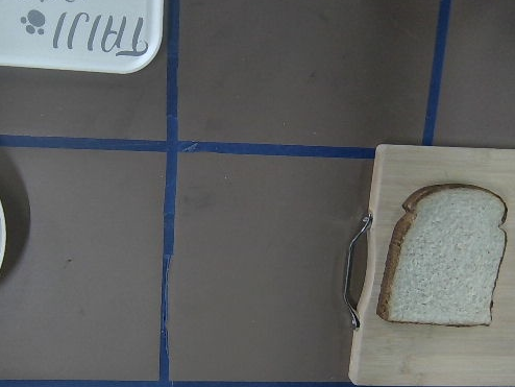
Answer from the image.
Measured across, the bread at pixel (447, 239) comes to 105 mm.
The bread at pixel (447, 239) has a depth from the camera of 443 mm.
